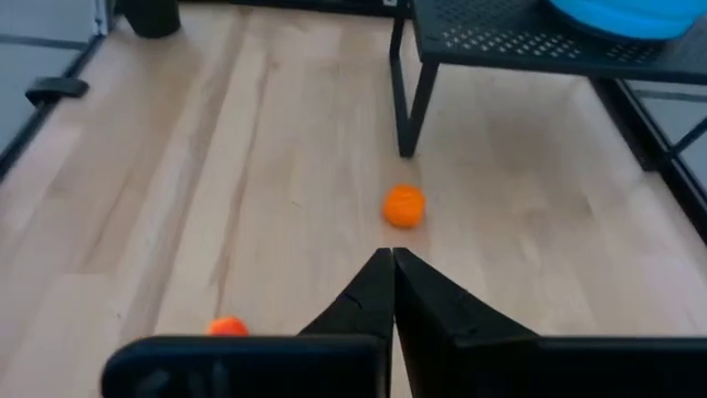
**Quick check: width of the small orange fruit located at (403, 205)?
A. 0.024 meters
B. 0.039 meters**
B. 0.039 meters

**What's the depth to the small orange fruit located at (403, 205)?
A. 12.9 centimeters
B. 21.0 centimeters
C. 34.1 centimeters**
C. 34.1 centimeters

